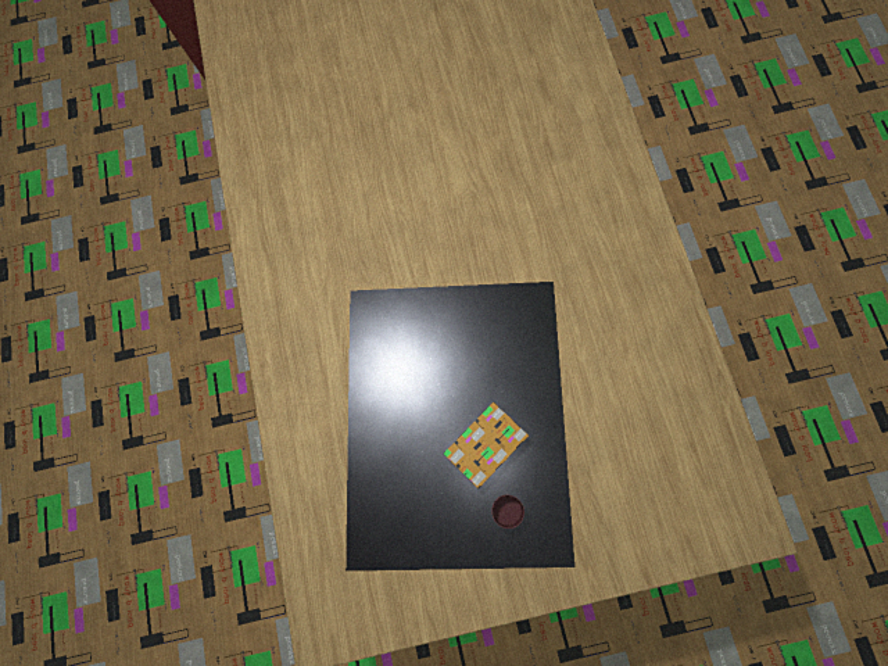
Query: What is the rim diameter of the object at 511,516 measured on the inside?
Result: ~58 millimeters
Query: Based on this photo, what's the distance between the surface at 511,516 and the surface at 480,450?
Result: ~141 millimeters
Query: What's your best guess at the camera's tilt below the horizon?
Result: ~75 deg
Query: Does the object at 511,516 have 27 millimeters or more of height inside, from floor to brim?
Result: yes
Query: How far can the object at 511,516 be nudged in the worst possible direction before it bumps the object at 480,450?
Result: ~37 millimeters
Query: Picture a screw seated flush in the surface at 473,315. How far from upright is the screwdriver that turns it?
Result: ~0 deg
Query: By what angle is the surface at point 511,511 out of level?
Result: ~1 deg
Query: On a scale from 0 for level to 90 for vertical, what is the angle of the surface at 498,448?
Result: ~0 deg
